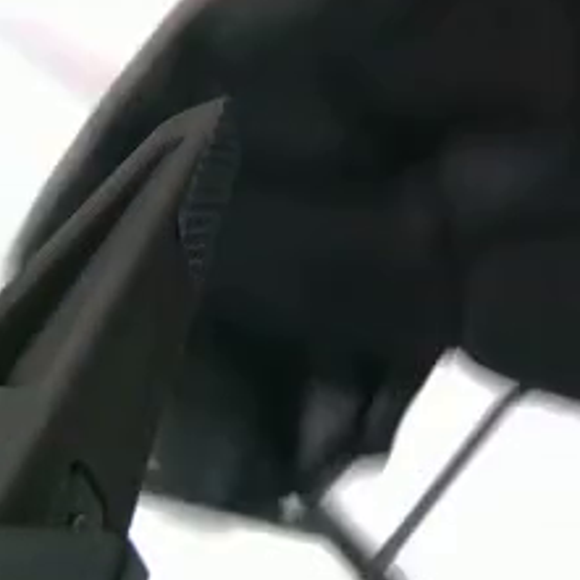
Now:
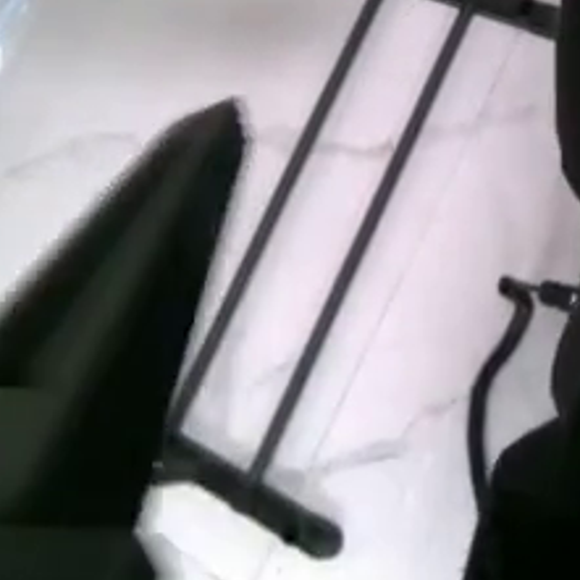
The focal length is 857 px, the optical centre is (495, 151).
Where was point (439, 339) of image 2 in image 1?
out of view
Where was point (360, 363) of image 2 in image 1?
[504, 482]
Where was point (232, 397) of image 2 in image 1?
[376, 480]
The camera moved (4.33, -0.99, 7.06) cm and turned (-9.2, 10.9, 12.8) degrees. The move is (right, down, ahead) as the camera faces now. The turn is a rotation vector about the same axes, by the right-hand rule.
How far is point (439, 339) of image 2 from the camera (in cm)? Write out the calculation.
In image 1: out of view, so can't triangulate
Depth ≈ 107.7 cm
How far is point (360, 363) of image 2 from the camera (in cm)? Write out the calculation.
In image 1: (504, 482)
Lens distortion: small
With the camera's turn undone = (504, 482) rotated by (9.2, -10.9, -12.8) degrees = (400, 343)
Shift in x = 400 − 360 = 40 px
Pixels from centre = 400 − 495 = -95 px
Depth = (focal length × move right − pixels from centre × move ahead) ÷ shift = (857 × 4.33 − (-95) × 7.06) ÷ 40 = (3710.81 − (-670.7)) ÷ 40 = 4381.51 ÷ 40 = 109.5 cm
